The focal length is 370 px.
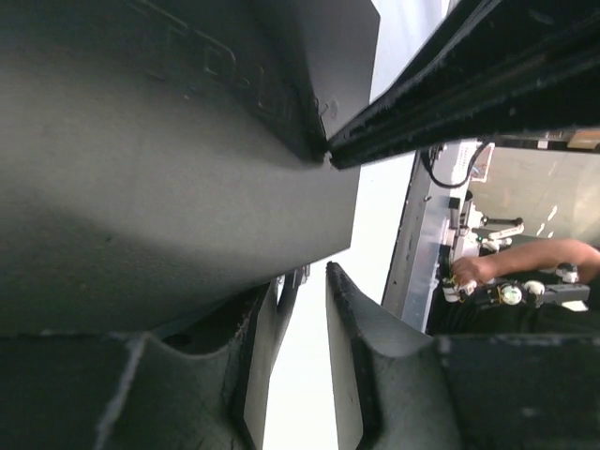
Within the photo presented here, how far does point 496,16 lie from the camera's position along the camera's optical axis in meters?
0.075

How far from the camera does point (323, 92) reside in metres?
0.113

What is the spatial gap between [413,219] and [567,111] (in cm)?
37.5

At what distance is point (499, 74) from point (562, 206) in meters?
3.951

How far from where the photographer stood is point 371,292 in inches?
12.69

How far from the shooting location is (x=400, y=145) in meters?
0.101

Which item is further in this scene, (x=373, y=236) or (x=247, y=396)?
(x=373, y=236)

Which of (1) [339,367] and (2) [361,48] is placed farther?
(2) [361,48]

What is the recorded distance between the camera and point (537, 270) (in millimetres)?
938

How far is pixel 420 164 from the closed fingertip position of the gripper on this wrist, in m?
0.326

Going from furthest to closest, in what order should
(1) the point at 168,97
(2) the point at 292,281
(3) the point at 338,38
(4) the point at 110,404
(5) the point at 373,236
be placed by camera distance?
(5) the point at 373,236 > (2) the point at 292,281 > (3) the point at 338,38 > (1) the point at 168,97 > (4) the point at 110,404

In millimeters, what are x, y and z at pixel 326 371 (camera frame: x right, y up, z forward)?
(15, -94, 238)

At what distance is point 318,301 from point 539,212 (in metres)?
3.863

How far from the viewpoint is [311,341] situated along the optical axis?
20.5 centimetres

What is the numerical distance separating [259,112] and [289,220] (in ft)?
0.112

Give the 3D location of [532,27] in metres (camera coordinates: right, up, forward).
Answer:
(0.046, 0.040, 0.073)

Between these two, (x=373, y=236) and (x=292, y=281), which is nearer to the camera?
(x=292, y=281)

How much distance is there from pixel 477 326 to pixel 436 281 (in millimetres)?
178

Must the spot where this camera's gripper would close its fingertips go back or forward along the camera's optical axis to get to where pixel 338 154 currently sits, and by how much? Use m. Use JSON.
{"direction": "back", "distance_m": 0.035}

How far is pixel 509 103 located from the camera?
0.081 metres

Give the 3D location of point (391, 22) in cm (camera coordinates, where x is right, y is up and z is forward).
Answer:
(5.9, 13.7, 24.2)

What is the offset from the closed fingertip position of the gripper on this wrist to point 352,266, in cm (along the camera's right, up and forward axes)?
(3.7, -0.9, 10.7)

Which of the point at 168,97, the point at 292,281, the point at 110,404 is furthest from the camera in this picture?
the point at 292,281

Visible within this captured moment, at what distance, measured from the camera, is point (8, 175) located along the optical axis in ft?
0.144

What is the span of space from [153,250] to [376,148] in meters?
0.068

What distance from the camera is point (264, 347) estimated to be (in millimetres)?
110

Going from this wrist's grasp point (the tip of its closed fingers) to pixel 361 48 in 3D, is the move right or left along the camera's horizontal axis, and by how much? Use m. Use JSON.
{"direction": "right", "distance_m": 0.023}
